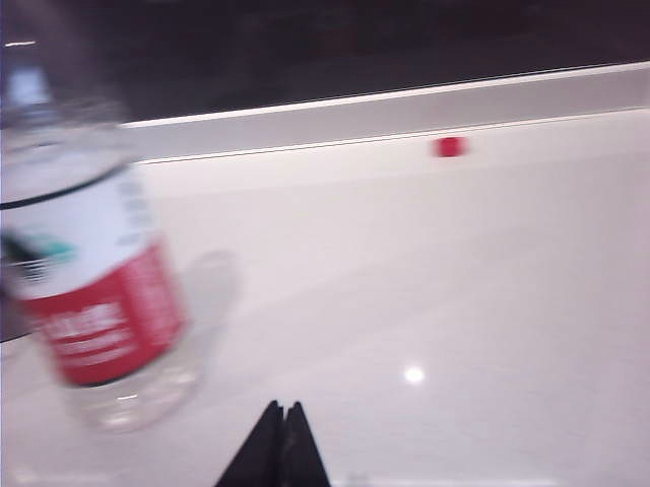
Comparing the surface at (28,231) and the surface at (463,131), the more distant object is the surface at (463,131).
The distance from the surface at (456,319) to the surface at (565,91) is 43 centimetres.
Measured from the camera, the surface at (565,91) is 57 centimetres away.
In camera coordinates, the surface at (170,94) has a depth of 63 centimetres.
The distance from the camera to the surface at (379,100) is 59 centimetres.
Along the camera's viewing axis, the surface at (86,17) is 58 centimetres out.
